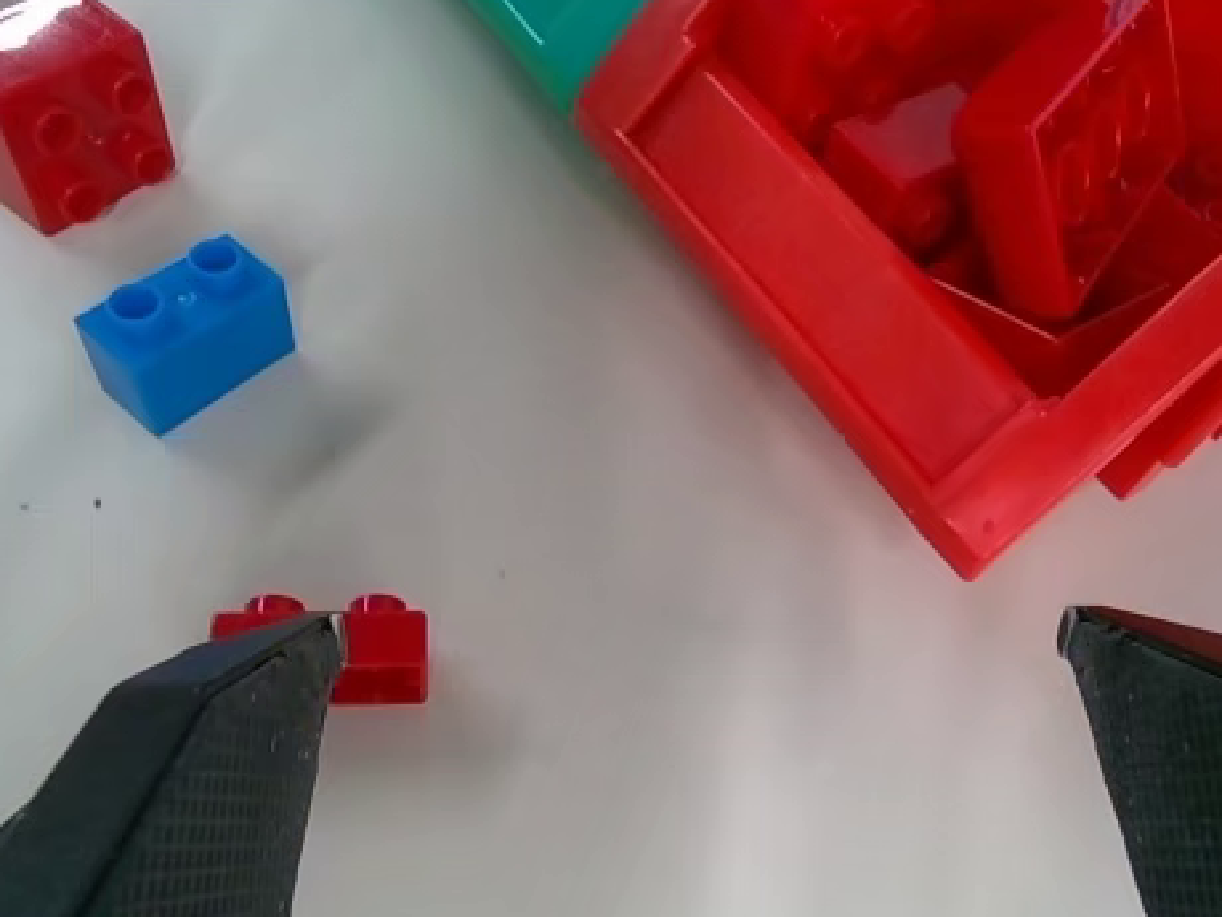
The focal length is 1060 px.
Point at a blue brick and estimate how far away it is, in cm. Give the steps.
Location: (187, 333)
Endpoints: (102, 386), (276, 274)
Span in the image = √((276 - 102)² + (386 - 274)²) = 207 px
Actual span ≈ 3.8 cm
Distance from the camera = focal length × actual span / span in the image = 1060 × 3.8 / 207 = 19.5 cm
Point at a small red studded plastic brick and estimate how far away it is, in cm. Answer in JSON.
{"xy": [46, 83], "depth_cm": 19.0}
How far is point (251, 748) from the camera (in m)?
0.080
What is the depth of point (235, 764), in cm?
7.7
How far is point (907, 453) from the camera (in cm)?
17.9
